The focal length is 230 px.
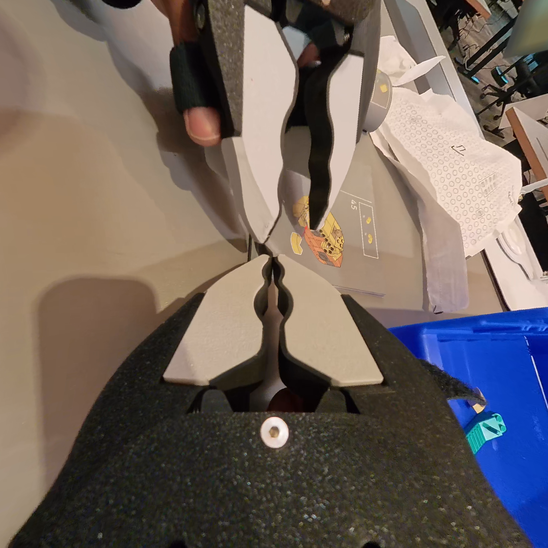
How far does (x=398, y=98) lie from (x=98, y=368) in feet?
1.283

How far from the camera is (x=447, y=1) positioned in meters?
1.725

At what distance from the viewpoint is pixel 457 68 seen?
3.387 meters

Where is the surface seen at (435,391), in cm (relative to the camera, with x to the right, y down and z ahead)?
(4.4, 3.2, 6.2)

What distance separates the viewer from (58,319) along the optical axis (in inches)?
4.17

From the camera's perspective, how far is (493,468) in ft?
0.659

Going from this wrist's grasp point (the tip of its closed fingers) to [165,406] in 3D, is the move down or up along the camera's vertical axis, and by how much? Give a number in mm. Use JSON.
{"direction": "down", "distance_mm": 43}

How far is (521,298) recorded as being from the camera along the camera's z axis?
31.3 centimetres

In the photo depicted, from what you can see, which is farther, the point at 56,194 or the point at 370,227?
the point at 370,227

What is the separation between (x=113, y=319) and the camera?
0.115 m

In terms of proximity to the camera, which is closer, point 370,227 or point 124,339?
point 124,339

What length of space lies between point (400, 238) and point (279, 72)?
0.196 m

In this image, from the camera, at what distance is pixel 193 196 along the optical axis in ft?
0.497

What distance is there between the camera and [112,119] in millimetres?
142

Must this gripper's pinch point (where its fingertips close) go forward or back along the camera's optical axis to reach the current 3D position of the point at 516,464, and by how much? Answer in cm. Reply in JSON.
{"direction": "forward", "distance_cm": 7.2}

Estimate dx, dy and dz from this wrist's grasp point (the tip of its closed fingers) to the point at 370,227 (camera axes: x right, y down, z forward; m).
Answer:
(0.092, -0.034, 0.075)

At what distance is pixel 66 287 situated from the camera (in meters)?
0.110

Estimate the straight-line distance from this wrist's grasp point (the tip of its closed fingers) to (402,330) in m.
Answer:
0.093

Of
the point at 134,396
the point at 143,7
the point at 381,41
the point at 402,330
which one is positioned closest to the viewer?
the point at 134,396

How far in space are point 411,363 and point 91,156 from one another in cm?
18.4

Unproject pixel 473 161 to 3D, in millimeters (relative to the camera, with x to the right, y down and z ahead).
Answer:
(228, -129, 262)

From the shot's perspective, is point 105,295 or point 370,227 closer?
point 105,295

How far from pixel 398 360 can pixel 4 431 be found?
0.149 meters

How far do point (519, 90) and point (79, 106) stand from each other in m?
5.203

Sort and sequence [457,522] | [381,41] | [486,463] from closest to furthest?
[457,522], [486,463], [381,41]

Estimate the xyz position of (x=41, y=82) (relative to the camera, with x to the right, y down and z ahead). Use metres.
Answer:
(-0.132, -0.108, 0.130)

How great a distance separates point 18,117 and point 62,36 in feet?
0.224
